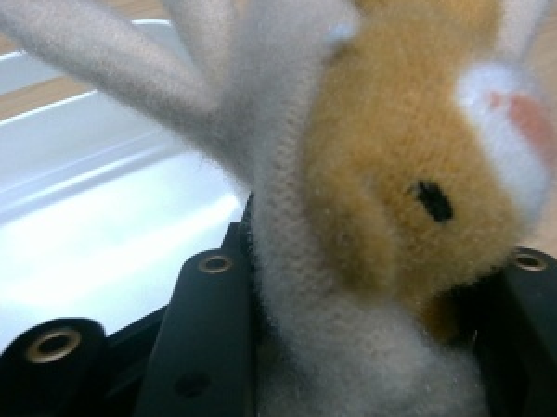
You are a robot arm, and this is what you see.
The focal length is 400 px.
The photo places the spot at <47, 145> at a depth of 31.2 centimetres.
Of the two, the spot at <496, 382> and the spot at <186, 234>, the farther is the spot at <186, 234>.
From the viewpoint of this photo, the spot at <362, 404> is 6.8 centimetres away.
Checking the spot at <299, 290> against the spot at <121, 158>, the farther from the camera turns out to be the spot at <121, 158>.
